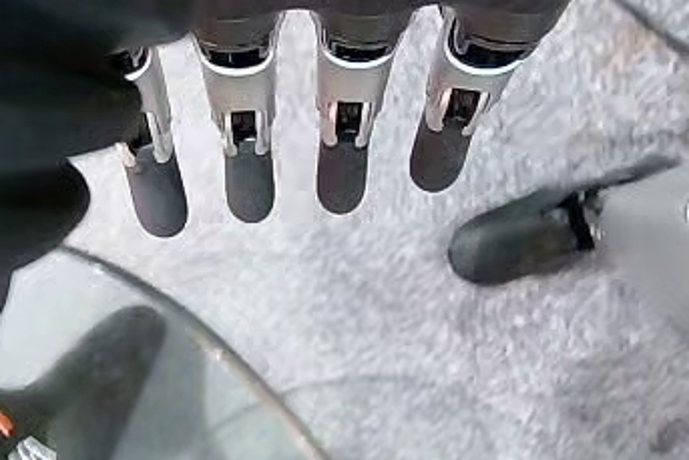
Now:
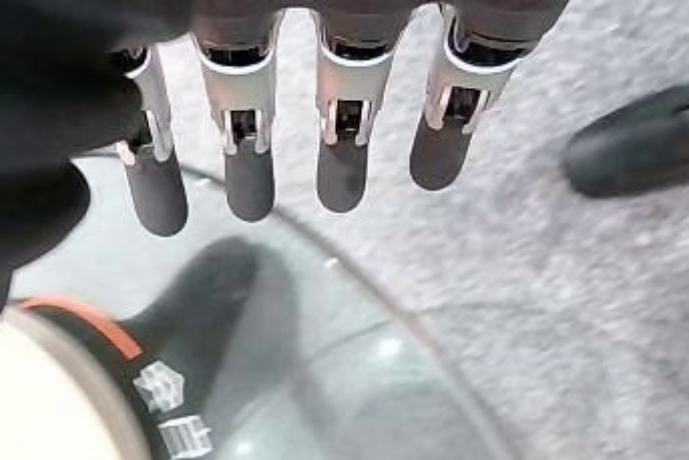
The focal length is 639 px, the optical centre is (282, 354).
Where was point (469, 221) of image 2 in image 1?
[366, 299]
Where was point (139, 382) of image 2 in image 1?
[14, 458]
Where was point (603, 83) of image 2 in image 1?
[482, 181]
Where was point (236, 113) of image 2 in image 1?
on the gripper
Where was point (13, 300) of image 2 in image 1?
out of view
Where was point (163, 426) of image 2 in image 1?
out of view
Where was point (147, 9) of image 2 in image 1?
on the gripper
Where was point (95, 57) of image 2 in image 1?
on the gripper
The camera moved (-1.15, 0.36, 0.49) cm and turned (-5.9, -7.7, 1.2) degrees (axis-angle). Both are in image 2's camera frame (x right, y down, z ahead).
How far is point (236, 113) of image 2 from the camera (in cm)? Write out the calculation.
Match in image 1: it moves with the camera, so can't triangulate
Depth by eye ~ 13.2 cm
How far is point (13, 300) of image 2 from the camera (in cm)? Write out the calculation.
Match in image 1: out of view, so can't triangulate
Depth by eye ~ 34.8 cm
